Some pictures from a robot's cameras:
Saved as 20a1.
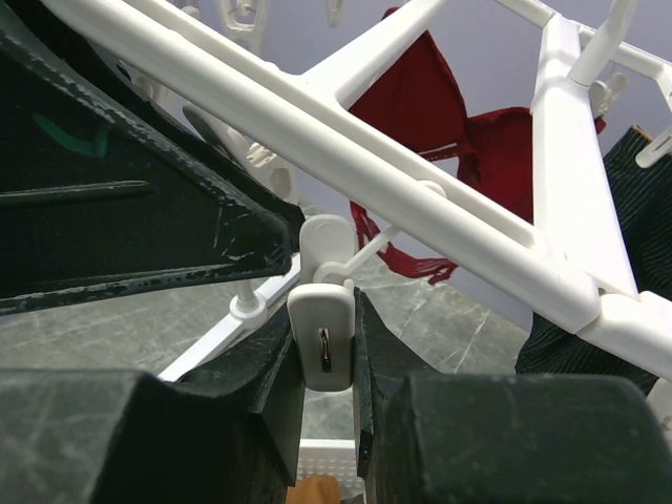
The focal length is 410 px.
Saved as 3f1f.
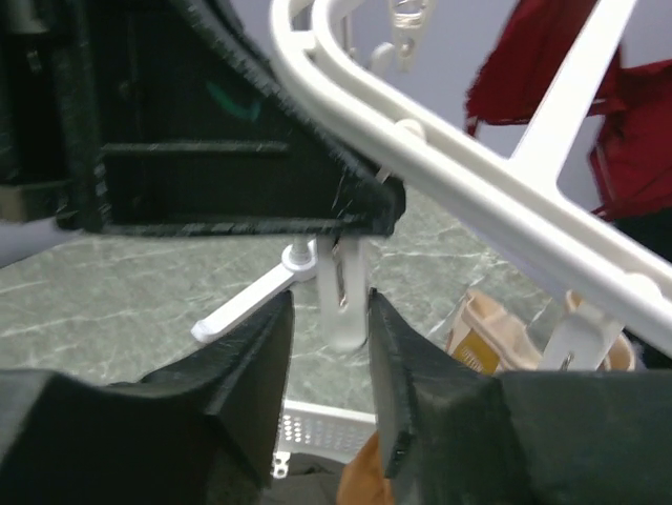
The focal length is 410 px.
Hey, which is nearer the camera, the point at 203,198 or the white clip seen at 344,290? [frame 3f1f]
The point at 203,198.
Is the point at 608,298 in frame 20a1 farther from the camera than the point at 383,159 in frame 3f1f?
Yes.
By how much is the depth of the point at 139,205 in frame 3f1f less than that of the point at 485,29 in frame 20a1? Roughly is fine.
38cm.
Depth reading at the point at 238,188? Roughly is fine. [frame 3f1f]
Approximately 11cm.
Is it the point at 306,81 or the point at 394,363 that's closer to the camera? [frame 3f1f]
The point at 394,363.
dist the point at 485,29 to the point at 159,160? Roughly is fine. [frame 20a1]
Approximately 51cm.
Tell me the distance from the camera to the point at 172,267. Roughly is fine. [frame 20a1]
Approximately 10cm.
